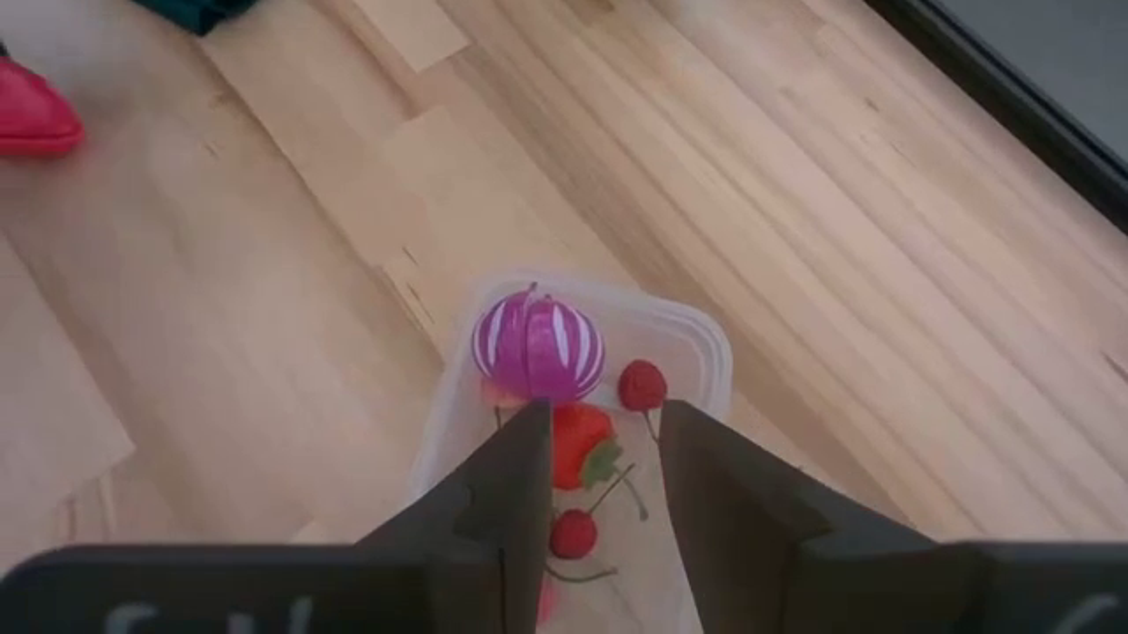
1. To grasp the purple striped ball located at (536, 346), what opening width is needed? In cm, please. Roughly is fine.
roughly 5 cm
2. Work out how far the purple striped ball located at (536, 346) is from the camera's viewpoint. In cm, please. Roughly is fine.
roughly 22 cm
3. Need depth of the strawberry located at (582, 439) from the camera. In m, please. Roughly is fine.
roughly 0.26 m
